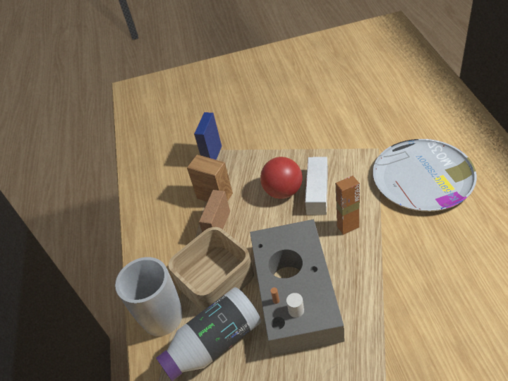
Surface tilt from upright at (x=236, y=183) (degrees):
90
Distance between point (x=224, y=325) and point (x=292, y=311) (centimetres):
7.4
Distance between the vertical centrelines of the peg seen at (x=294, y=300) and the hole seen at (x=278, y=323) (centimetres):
2.4
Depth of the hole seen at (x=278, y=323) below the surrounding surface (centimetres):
0.9
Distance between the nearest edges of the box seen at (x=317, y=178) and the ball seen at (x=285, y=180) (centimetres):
0.6
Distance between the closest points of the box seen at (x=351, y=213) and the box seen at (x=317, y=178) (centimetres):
2.4
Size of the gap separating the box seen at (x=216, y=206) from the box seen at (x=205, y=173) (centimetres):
0.6
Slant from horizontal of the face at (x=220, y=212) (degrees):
89
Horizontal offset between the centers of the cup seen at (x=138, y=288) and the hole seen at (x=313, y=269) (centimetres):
18.5
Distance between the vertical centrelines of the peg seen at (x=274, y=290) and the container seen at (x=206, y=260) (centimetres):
9.8
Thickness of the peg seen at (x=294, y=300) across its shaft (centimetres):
1.7
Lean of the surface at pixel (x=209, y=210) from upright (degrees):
90
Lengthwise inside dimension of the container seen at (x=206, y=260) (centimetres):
7.3
